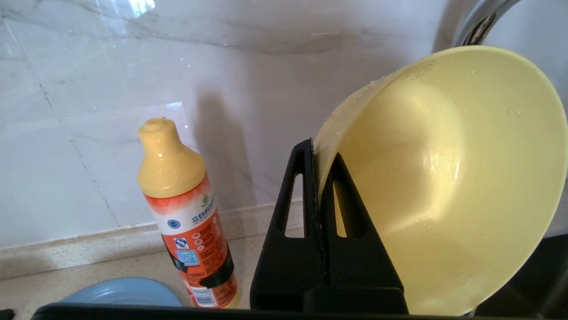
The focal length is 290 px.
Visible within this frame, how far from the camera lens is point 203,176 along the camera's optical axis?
256mm

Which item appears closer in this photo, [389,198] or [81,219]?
[389,198]

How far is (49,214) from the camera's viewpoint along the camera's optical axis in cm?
39.8

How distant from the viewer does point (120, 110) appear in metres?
0.34

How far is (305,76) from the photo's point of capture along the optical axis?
1.177 feet

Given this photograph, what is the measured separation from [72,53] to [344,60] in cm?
30.9

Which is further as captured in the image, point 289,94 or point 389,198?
point 289,94

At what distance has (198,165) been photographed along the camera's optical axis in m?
0.25

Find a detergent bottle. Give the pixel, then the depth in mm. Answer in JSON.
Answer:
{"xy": [190, 222], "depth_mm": 257}

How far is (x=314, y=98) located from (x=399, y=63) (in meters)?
0.12

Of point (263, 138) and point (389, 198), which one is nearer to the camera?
point (389, 198)

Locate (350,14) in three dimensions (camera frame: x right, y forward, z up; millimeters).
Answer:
(76, 332, 172)

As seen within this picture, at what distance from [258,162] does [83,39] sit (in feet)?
0.80

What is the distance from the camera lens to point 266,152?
0.40 meters

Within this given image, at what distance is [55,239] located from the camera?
1.375ft

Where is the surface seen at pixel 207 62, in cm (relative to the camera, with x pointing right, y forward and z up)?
(-9.0, 33.3, 11.7)

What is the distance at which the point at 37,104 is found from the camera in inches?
12.97

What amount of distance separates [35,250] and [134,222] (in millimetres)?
150
